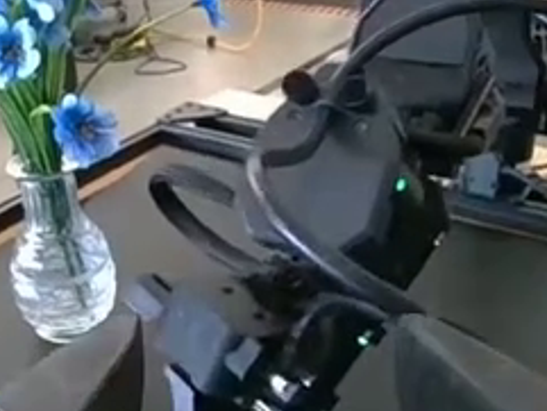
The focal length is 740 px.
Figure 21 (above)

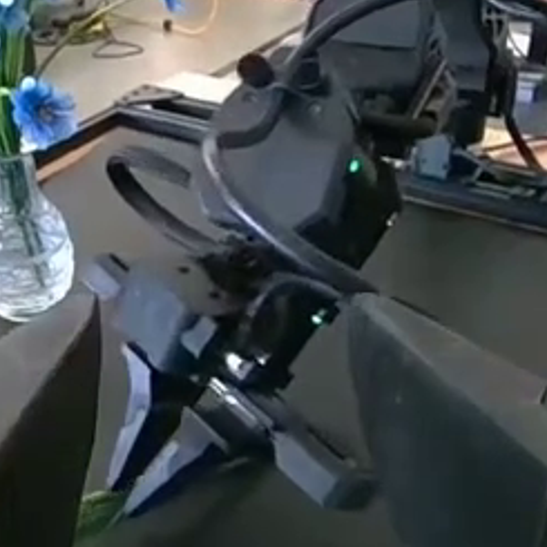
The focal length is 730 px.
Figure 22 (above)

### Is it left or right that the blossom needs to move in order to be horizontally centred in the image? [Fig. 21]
right

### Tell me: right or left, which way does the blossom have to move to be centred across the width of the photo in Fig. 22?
right

